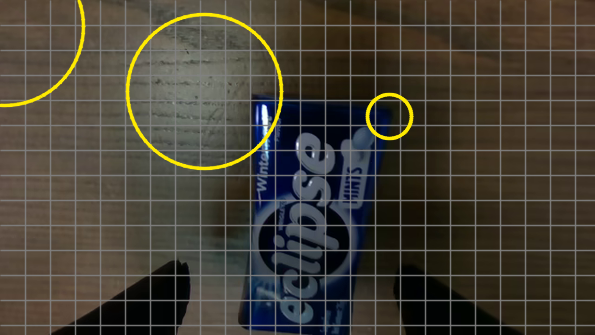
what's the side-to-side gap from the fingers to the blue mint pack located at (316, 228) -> About 0.6 cm right.
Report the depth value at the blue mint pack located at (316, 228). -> Maybe 8.5 cm.
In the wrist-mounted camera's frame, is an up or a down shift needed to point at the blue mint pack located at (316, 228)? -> Head up to aim at the blue mint pack located at (316, 228).
